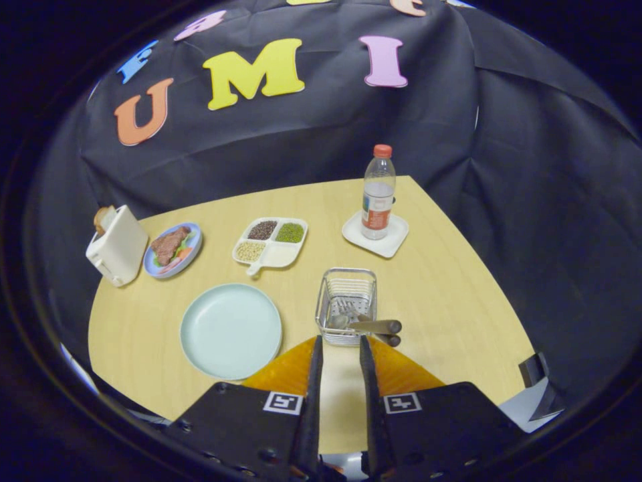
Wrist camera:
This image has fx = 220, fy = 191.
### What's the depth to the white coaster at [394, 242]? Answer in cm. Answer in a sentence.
Looking through the camera, the white coaster at [394, 242] is about 45.1 cm away.

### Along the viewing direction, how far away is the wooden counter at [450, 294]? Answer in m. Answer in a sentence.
From where the picture was taken, the wooden counter at [450, 294] is about 0.327 m away.

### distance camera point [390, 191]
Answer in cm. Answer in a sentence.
Along the camera's viewing axis, point [390, 191] is 37.4 cm out.

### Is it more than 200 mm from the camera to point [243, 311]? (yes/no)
yes

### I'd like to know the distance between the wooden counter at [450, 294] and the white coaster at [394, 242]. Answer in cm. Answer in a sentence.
Going straight from the wooden counter at [450, 294] to the white coaster at [394, 242] covers 18.0 cm.

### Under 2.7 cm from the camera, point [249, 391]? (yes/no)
no

